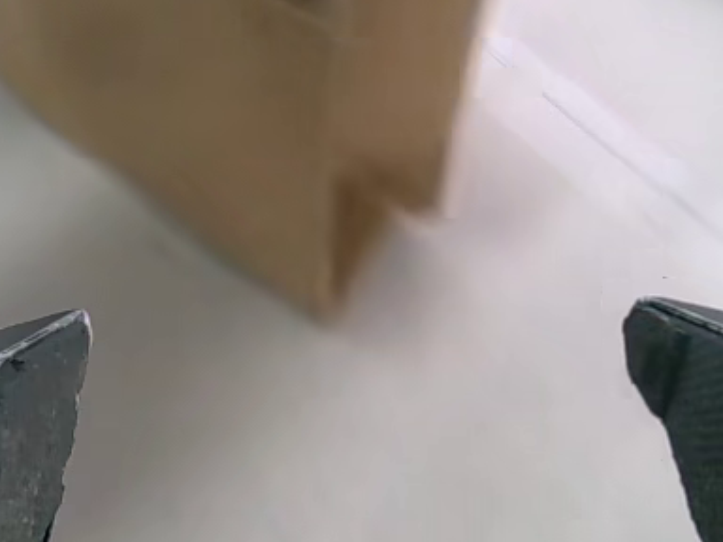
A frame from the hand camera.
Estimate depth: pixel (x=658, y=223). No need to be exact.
Seen from the camera, pixel (x=658, y=223) lies at a depth of 33 cm.
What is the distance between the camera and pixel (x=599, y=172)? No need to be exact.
Relative to the camera, pixel (x=599, y=172) sits at a depth of 34 cm.
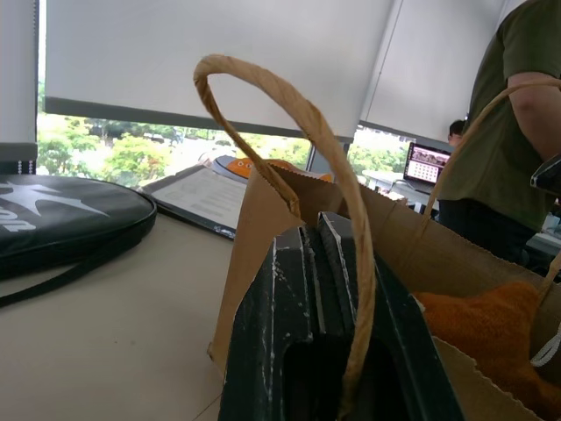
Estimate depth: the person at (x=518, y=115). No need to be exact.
Seen from the camera, the person at (x=518, y=115) lies at a depth of 84 cm.
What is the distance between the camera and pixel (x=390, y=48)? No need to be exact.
Relative to the camera, pixel (x=390, y=48) sits at a depth of 121 cm.
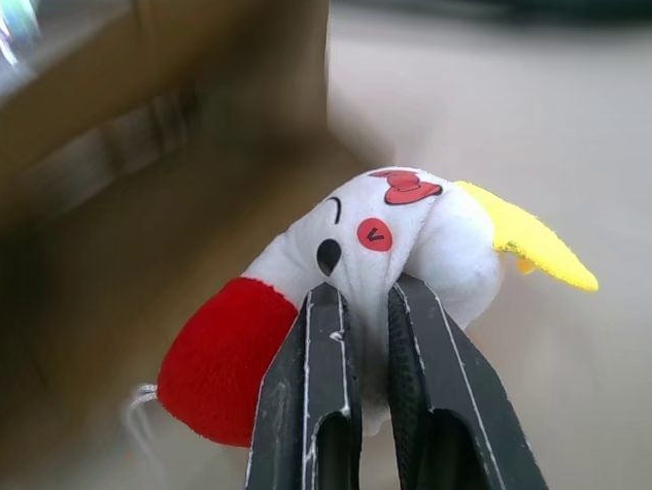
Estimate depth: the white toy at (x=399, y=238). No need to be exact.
Seen from the camera, the white toy at (x=399, y=238) lies at a depth of 9 cm.
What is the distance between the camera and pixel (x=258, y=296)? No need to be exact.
Relative to the camera, pixel (x=258, y=296) sits at a depth of 10 cm.
